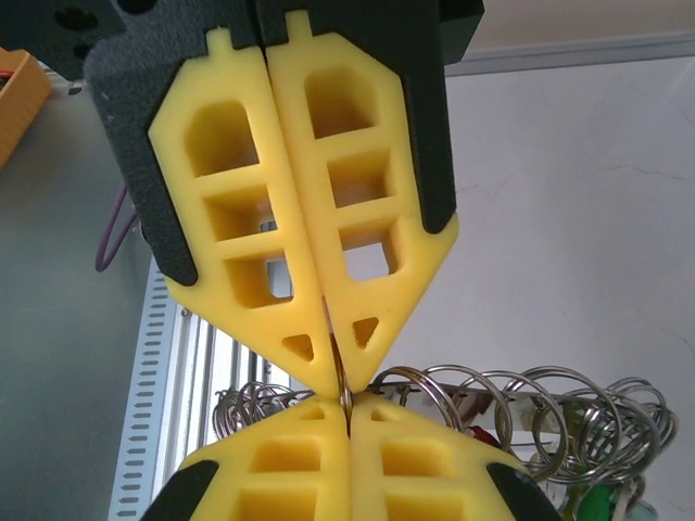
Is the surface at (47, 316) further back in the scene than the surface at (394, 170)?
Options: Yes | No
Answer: Yes
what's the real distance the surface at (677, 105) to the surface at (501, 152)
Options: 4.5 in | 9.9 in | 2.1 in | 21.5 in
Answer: 9.9 in
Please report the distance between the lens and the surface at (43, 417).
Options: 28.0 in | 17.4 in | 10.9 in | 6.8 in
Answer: 17.4 in
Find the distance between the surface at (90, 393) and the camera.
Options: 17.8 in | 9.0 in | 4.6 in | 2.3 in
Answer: 17.8 in
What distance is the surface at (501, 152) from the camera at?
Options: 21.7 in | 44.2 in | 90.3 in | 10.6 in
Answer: 21.7 in
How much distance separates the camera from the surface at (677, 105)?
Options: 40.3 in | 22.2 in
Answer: 22.2 in
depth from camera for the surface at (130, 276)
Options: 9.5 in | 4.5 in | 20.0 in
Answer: 20.0 in
